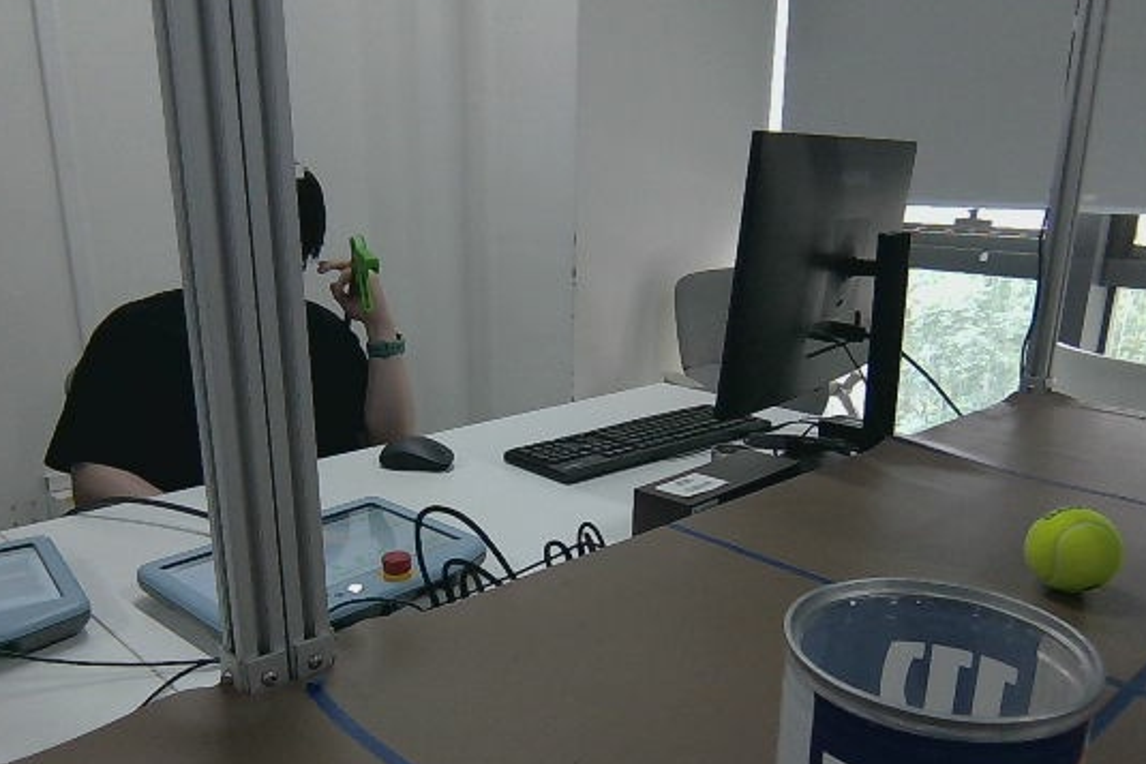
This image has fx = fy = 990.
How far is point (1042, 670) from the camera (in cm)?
25.7
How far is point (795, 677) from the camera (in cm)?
24.7
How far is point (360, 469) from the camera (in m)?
1.388
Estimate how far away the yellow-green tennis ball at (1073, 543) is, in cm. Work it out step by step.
True span ≈ 6.4 cm
Endpoints: (1073, 508), (1073, 591)
Span in the image = 591 − 508 = 83 px
Depth = focal length × true span ÷ span in the image = 990 × 6.4 ÷ 83 = 76.3 cm
